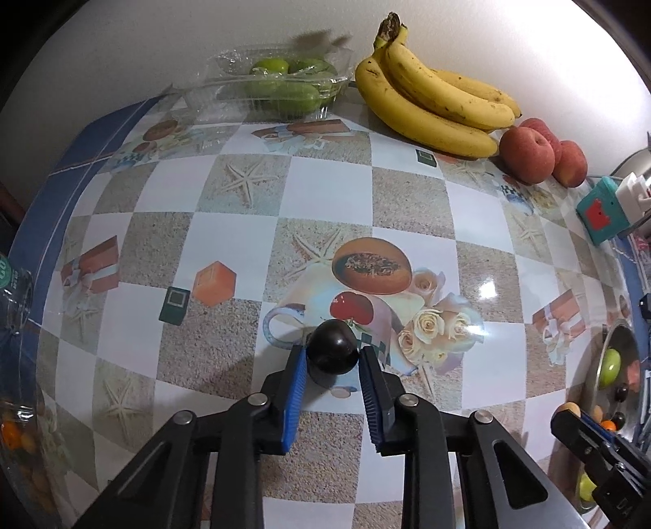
**Question:** What depth would a depth sensor at the camera report for the glossy tablecloth at pixel (488, 291) in mm?
**Answer:** 162 millimeters

**Question:** Where along the depth axis is the checkered tablecloth at pixel (326, 195), counting from the camera in mm?
**Answer:** 177 millimeters

**Question:** Give me the range from the camera to the spot at pixel (120, 318). I need it in mm.
**Answer:** 135 millimeters

**Question:** How far away from the viewer does the spot at pixel (377, 467) sit in mm?
**Answer:** 119 millimeters

**Question:** Depth of the spot at pixel (400, 416) from the viewer in mm?
**Answer:** 74 millimeters

